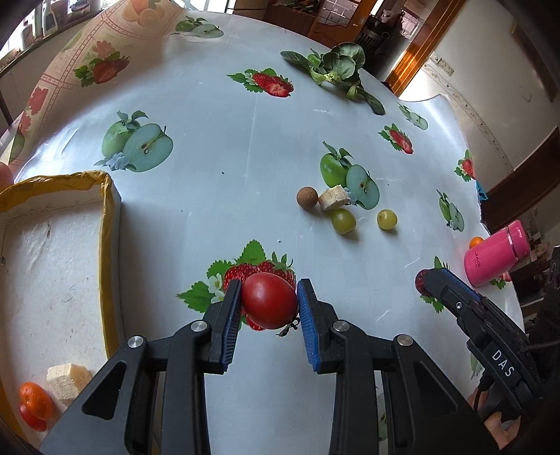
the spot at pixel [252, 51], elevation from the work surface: 1.0 inches
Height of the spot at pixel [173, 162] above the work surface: 0.0 inches
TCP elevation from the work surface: 1.9 inches
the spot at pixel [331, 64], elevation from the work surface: 1.3 inches
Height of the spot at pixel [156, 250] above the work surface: 0.0 inches
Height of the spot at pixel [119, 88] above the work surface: 0.6 inches
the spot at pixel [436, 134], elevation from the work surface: 0.7 inches
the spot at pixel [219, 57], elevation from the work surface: 1.0 inches
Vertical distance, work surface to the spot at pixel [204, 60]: 0.9 inches
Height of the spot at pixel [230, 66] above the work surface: 0.8 inches
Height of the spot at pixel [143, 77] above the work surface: 0.7 inches
